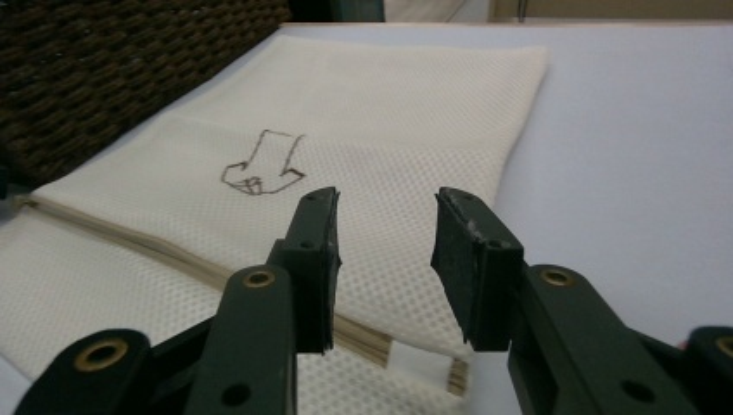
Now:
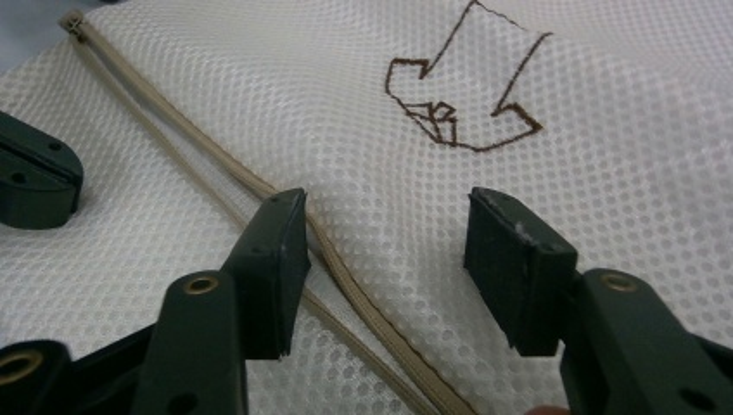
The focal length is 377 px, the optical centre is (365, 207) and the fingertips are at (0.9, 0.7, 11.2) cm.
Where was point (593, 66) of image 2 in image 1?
[327, 143]
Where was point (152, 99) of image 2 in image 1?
[80, 217]
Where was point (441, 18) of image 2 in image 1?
[250, 141]
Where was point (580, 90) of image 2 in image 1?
[322, 155]
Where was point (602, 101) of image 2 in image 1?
[334, 157]
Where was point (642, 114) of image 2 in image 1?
[355, 158]
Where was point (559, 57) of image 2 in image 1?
[308, 144]
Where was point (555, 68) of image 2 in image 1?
[307, 148]
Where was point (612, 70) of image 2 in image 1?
[337, 143]
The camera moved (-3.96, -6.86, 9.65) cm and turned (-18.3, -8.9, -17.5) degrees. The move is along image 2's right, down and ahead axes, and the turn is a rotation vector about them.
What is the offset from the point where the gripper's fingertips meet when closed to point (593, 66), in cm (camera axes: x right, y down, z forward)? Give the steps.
In image 1: (327, 143)
Lens distortion: small
With the camera's turn undone = (327, 143) rotated by (18.3, 8.9, 17.5) degrees = (428, 8)
Disparity in x = 428 - 593 = -165 px
Pixels from centre = 428 - 365 = 63 px
Depth = (focal length · move right - pixels from centre · move ahead) / disparity = (377 · (-3.96) - 63 · 9.65) / (-165) = (-1492.92 - 607.95) / (-165) = -2100.87 / (-165) = 12.7 cm
Right of the camera = (x - centre x) · depth / focal length = (593 - 365) · 12.7 / 377 = 7.7 cm
Down from the camera = (y - centre y) · depth / focal length = (66 - 207) · 12.7 / 377 = -4.7 cm
Offset = (right, down, depth) - fingertips = (7.7, -4.7, 12.7) - (0.9, 0.7, 11.2) = (6.8, -5.4, 1.5) cm
Between the fingers? no
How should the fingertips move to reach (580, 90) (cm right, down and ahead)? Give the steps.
In image 1: (322, 155)
Lens distortion: small
With the camera's turn undone = (322, 155) rotated by (18.3, 8.9, 17.5) degrees = (418, 21)
Disparity in x = 418 - 580 = -162 px
Pixels from centre = 418 - 365 = 53 px
Depth = (focal length · move right - pixels from centre · move ahead) / disparity = (377 · (-3.96) - 53 · 9.65) / (-162) = (-1492.92 - 511.45) / (-162) = -2004.37 / (-162) = 12.4 cm
Right of the camera = (x - centre x) · depth / focal length = (580 - 365) · 12.4 / 377 = 7.1 cm
Down from the camera = (y - centre y) · depth / focal length = (90 - 207) · 12.4 / 377 = -3.8 cm
Offset = (right, down, depth) - fingertips = (7.1, -3.8, 12.4) - (0.9, 0.7, 11.2) = (6.2, -4.5, 1.2) cm
Between the fingers? no
